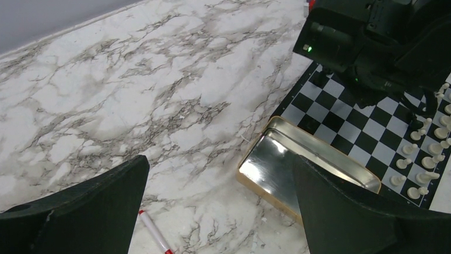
**Question:** Distance from the jaw tips to the red-tipped marker @ (x=161, y=243) along the approach axis? Report lengths in cm. A rough figure will do. Tell me briefly.
**Answer:** About 3 cm along the axis.

**Question:** Operator check: the red-tipped marker @ (x=161, y=243) left or right of TCP? Answer in a sentence.
**Answer:** For the red-tipped marker @ (x=161, y=243), it's left.

